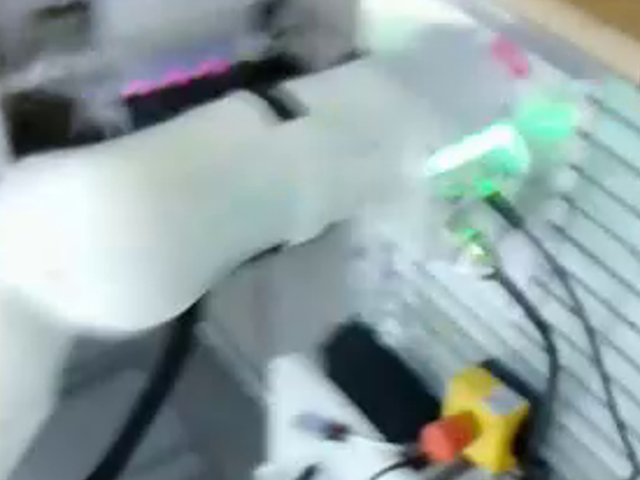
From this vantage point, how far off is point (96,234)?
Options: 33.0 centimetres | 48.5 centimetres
48.5 centimetres
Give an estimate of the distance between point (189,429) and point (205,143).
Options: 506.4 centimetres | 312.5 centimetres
312.5 centimetres
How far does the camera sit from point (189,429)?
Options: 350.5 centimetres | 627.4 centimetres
350.5 centimetres
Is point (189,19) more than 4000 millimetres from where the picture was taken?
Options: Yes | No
No
